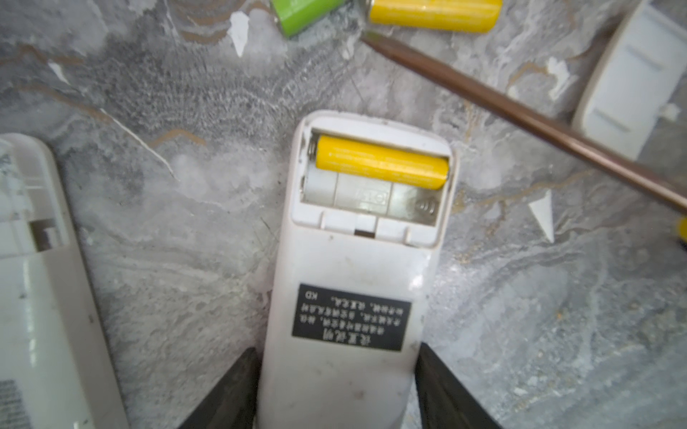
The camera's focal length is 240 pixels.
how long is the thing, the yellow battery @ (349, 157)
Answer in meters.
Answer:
~0.043 m
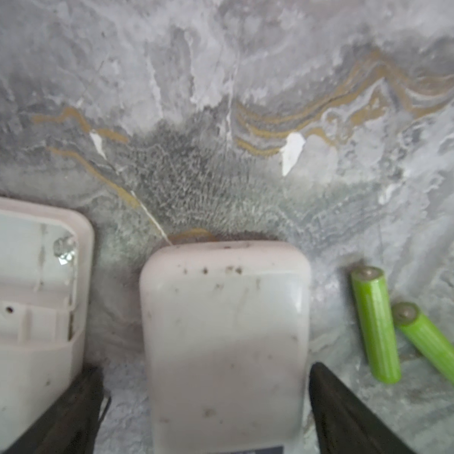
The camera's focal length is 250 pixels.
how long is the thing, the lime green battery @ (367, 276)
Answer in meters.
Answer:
~0.043 m
